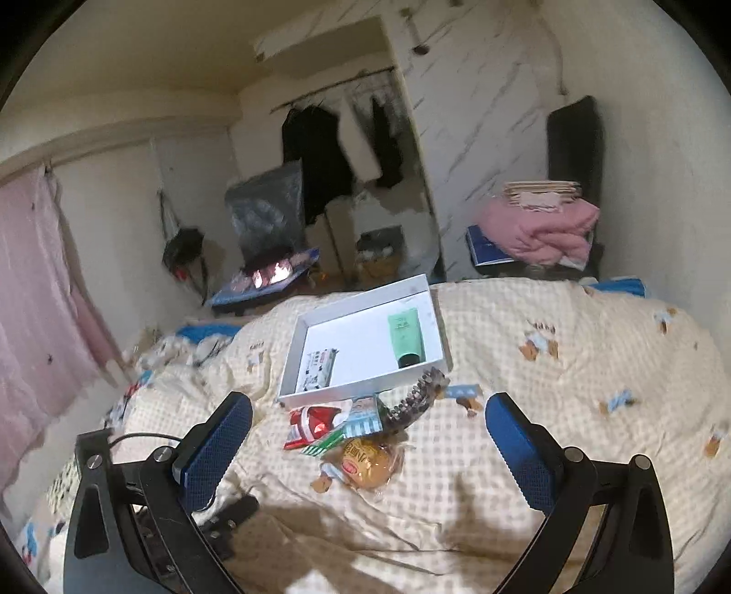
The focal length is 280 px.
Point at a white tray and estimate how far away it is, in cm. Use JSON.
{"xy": [293, 347], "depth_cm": 50.8}
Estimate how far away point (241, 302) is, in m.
1.071
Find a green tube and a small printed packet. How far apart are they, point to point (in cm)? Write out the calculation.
Green tube: at (404, 336), depth ≈ 42.8 cm
Small printed packet: at (317, 368), depth ≈ 45.8 cm
Gap across the image ≈ 15.0 cm
Depth gap = 45.8 - 42.8 = 3.0 cm
Distance = √(gap across the image² + depth gap²) = √(15.0² + 3.0²) = 15.3 cm
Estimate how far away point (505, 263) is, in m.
0.744
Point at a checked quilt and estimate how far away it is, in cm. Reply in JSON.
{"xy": [570, 364], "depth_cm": 34.8}
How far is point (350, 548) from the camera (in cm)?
22.4
